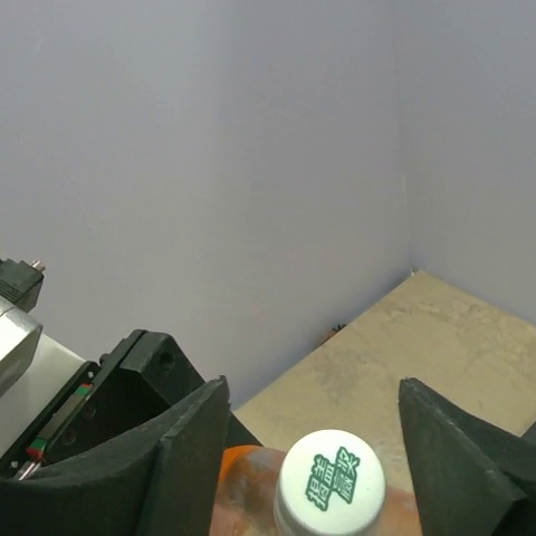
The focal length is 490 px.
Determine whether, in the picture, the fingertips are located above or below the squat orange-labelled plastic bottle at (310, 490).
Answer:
above
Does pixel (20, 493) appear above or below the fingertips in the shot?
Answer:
below
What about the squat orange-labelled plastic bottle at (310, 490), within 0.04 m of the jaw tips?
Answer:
yes
